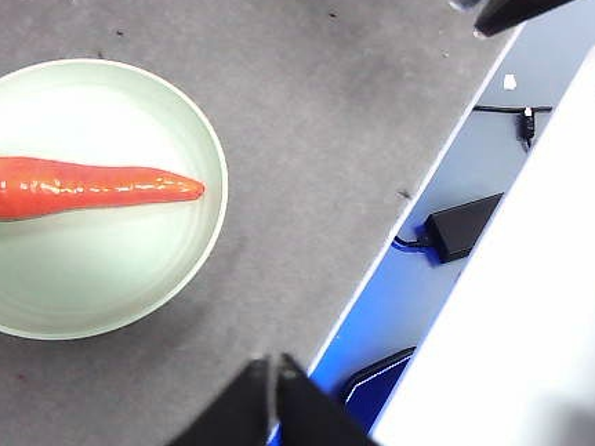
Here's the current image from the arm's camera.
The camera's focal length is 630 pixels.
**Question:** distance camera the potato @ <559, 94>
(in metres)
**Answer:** can't see any potato

**Question:** Give a pixel on a plate, and its distance along the optical axis in metres.
**Answer:** <68, 275>, 0.401 m

